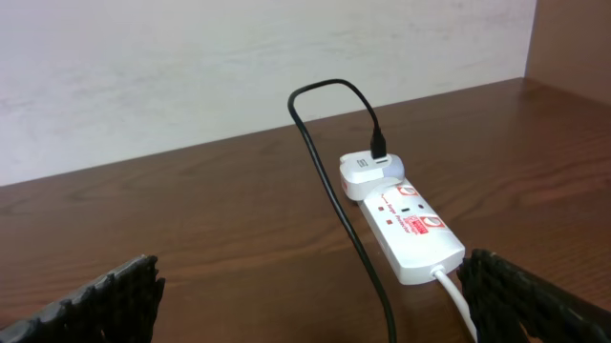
- With pixel rows counted downward from the top edge, which has the smaller row number, the white adapter at (x=368, y=171) or the socket at (x=409, y=229)?
- the white adapter
- In a 180-degree rotated copy of this photo, is the gripper to the right of the white adapter at (x=368, y=171)?
- yes
